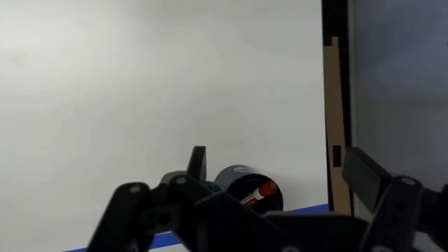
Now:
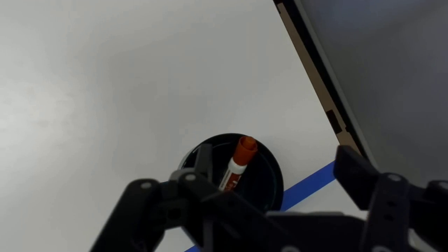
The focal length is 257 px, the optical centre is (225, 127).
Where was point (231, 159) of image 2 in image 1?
[258, 190]
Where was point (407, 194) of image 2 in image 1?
on the gripper
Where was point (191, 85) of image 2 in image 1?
[247, 125]
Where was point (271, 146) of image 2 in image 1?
[282, 182]
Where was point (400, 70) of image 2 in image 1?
[411, 141]
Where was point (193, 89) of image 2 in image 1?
[246, 128]
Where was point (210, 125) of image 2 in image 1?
[248, 155]
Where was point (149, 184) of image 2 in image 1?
on the gripper
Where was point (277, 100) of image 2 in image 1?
[298, 153]
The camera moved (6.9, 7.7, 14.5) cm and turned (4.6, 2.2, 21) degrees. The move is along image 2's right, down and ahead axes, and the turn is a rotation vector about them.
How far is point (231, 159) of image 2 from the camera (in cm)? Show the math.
Same point in image 1: (258, 190)
Lens distortion: small
With the camera's turn undone = (258, 190) rotated by (-4.6, -2.2, -21) degrees = (273, 197)
Parallax in x = 273 − 231 = 42 px
Pixels from centre = 273 − 225 = 48 px
Depth = (focal length × move right − pixels from centre × move ahead) / parallax = (257 × 6.9 − 48 × 14.5) / 42 = (1773.3 − 696) / 42 = 1077.3 / 42 = 25.6 cm
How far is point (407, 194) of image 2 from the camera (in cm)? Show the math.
Same point in image 1: it moves with the camera, so can't triangulate
Depth by eye ≈ 10.5 cm
